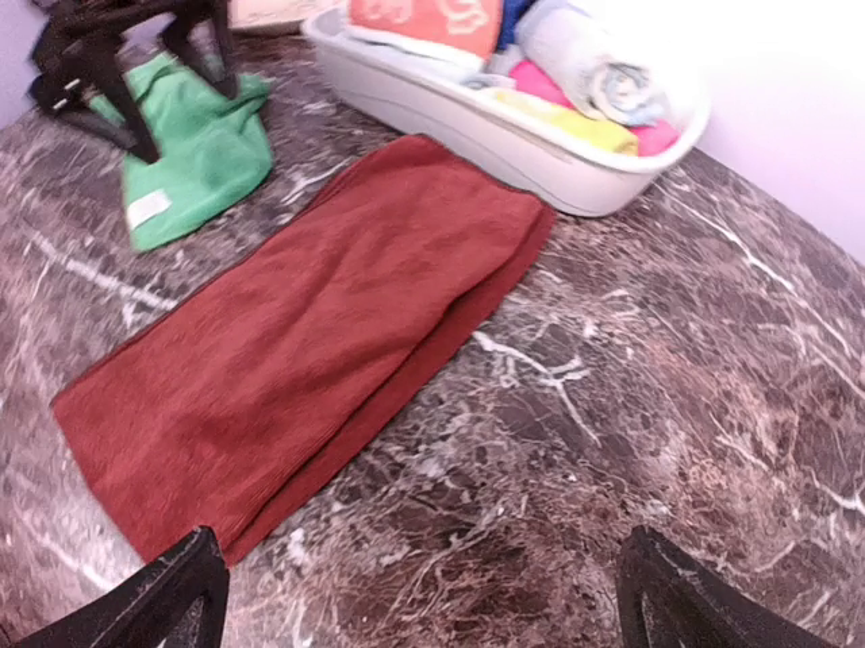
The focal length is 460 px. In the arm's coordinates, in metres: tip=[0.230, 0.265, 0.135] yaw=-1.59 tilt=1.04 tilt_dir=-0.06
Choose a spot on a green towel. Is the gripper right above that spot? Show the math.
Green towel: at (203, 155)
Spot straight below the gripper: (401, 581)
Error right in the image ≈ -0.173 m
Error up in the image ≈ 0.293 m
Image right, in the arm's axes = (cos(yaw), sin(yaw)) = (cos(-1.59), sin(-1.59)) = (-0.019, -1.000)
Image up, in the arm's axes = (-sin(yaw), cos(yaw)) = (1.000, -0.019)
Move = error right · image right + error up · image up = -0.173 · (-0.019, -1.000) + 0.293 · (1.000, -0.019) = (0.296, 0.167) m
Goal = tip + move = (0.230, 0.265) + (0.296, 0.167) = (0.526, 0.432) m
Length of the move = √(0.296² + 0.167²) = 0.340 m
Lined up (within 0.02 m)? 0.340 ≥ 0.02, so no
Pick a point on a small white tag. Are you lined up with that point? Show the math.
Small white tag: at (146, 208)
Spot straight below the gripper: (401, 581)
Error right in the image ≈ -0.209 m
Error up in the image ≈ 0.241 m
Image right, in the arm's axes = (cos(yaw), sin(yaw)) = (cos(-1.59), sin(-1.59)) = (-0.019, -1.000)
Image up, in the arm's axes = (-sin(yaw), cos(yaw)) = (1.000, -0.019)
Move = error right · image right + error up · image up = -0.209 · (-0.019, -1.000) + 0.241 · (1.000, -0.019) = (0.245, 0.204) m
Goal = tip + move = (0.230, 0.265) + (0.245, 0.204) = (0.475, 0.469) m
Length of the move = √(0.245² + 0.204²) = 0.319 m
Lined up (within 0.02 m)? 0.319 ≥ 0.02, so no
